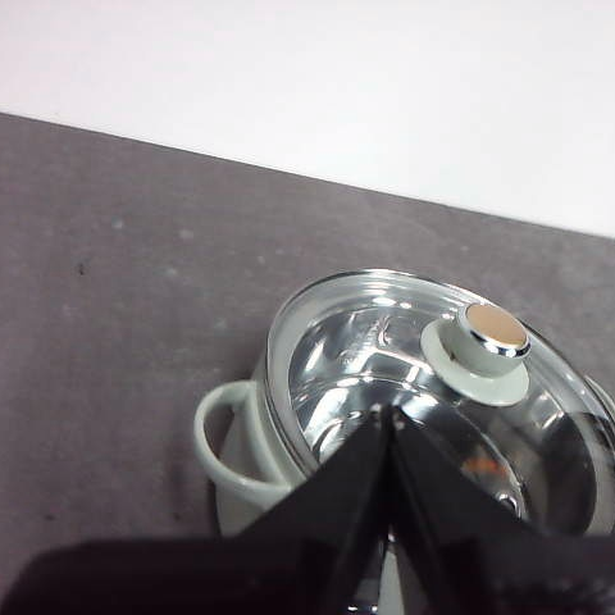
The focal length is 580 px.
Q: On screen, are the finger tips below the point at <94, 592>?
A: no
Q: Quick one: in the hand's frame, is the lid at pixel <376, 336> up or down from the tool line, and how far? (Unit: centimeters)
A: down: 9.8 cm
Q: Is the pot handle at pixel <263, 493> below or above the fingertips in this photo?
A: below
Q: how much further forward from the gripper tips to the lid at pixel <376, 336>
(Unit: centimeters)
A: ~28.0 cm
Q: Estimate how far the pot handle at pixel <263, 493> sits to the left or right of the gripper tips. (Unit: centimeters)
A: left: 5.9 cm
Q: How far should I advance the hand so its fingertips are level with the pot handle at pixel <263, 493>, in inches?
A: ~4.4 in
